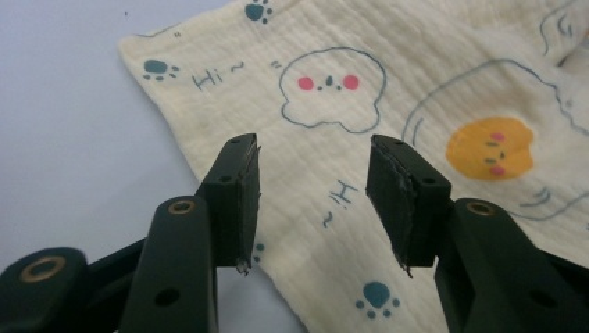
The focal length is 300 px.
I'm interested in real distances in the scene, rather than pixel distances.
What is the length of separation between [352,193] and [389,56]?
0.281 ft

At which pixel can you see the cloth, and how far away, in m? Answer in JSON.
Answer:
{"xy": [417, 68], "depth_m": 0.163}

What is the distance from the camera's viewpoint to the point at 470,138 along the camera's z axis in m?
0.152

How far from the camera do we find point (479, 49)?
0.547ft

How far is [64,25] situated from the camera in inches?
6.32

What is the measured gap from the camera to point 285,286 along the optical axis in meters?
0.124

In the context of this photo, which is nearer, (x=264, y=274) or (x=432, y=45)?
(x=264, y=274)

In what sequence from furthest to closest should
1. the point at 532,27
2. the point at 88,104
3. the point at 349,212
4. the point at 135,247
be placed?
the point at 532,27 → the point at 88,104 → the point at 349,212 → the point at 135,247

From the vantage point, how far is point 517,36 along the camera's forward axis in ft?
0.602

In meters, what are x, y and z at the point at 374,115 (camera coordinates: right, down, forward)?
(0.040, -0.025, 0.150)

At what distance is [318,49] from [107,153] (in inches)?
4.64

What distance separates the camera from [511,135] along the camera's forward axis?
155 millimetres

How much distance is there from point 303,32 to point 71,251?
0.489 ft

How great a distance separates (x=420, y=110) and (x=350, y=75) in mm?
40

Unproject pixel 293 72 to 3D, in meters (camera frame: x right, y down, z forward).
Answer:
(0.000, -0.049, 0.157)

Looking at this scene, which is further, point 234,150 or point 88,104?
point 88,104

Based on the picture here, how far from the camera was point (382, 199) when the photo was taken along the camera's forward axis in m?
0.092

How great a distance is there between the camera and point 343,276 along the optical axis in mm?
123
